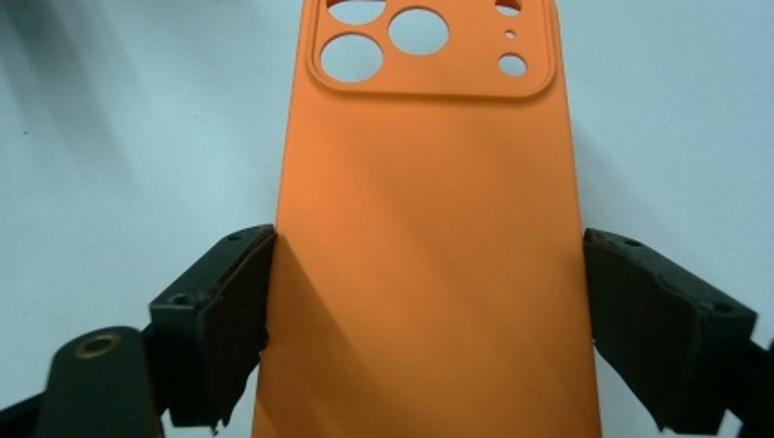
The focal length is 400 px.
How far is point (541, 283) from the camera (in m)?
0.081
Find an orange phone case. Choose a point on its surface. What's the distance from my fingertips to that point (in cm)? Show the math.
Where the fingertips would meet: at (418, 242), depth ≈ 11.2 cm
Orange phone case: at (431, 327), depth ≈ 7.9 cm
Ahead = object depth − fingertip depth = 7.9 − 11.2 = -3.3 cm
Right of the fingertips ≈ 0.0 cm
Down from the fingertips ≈ 1.5 cm
Distance = √(ahead² + right² + down²) = √((-3.3)² + 0.0² + 1.5²) = 3.6 cm
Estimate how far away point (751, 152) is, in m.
0.168
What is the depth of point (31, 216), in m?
0.181
